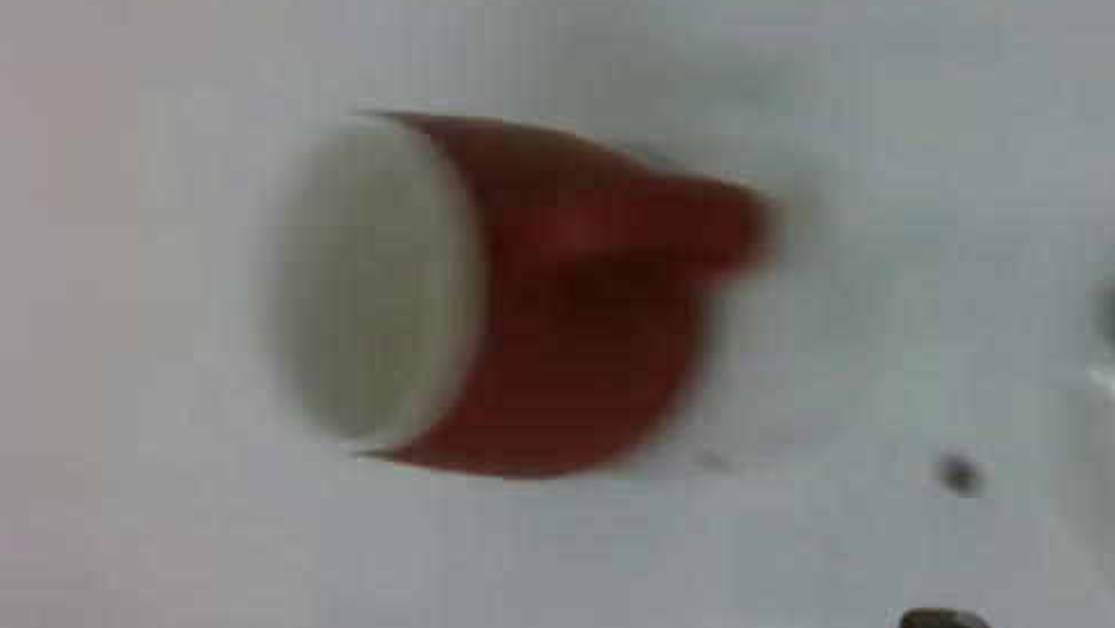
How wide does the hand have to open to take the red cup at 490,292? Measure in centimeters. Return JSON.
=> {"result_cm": 11.1}
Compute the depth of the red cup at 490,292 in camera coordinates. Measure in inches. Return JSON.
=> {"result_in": 12.2}
